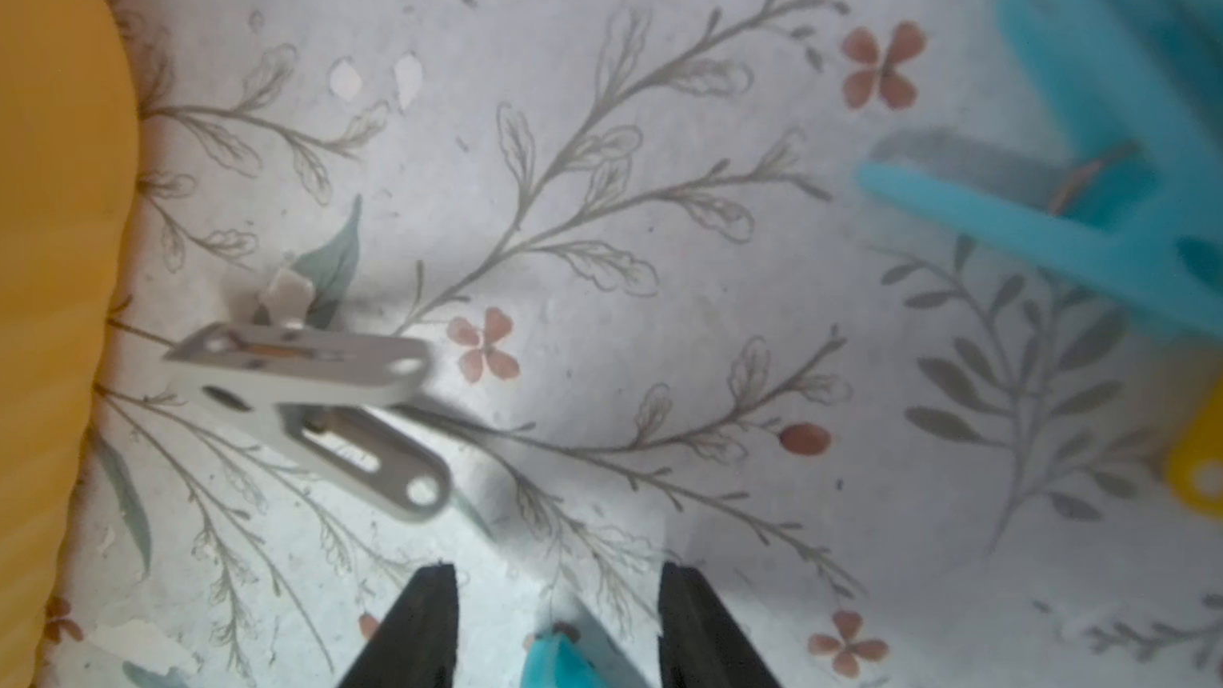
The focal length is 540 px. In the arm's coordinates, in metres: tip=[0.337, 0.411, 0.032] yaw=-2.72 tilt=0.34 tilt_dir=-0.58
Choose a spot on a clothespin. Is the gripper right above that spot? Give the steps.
Clothespin: at (292, 386)
Spot straight below the gripper: (568, 560)
Error right in the picture: about -0.048 m
Error up in the picture: about 0.036 m
Picture right, in the arm's axes = (cos(yaw), sin(yaw)) = (cos(-2.72), sin(-2.72)) = (-0.912, -0.409)
Picture up, in the arm's axes = (-sin(yaw), cos(yaw)) = (0.409, -0.912)
Move = error right * picture right + error up * picture up = -0.048 * (-0.912, -0.409) + 0.036 * (0.409, -0.912) = (0.058, -0.013) m
New position = tip + move = (0.337, 0.411) + (0.058, -0.013) = (0.395, 0.398) m
Length of the move = sqrt(0.058^2 + (-0.013)^2) = 0.059 m
Lined up (within 0.02 m)? 0.059 >= 0.02, so no
